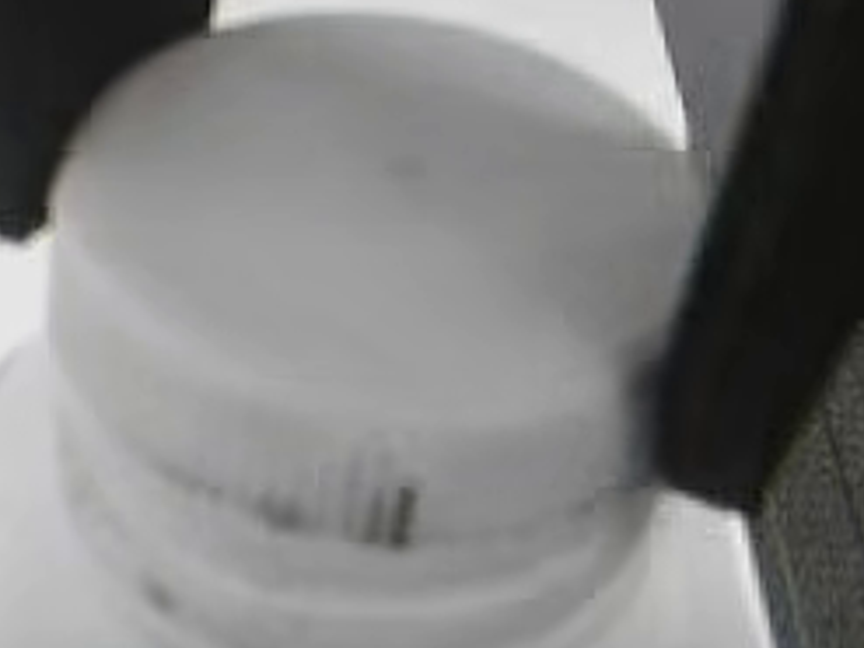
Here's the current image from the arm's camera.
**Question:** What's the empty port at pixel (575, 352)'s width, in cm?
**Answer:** Not in view.

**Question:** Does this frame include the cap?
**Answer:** Yes.

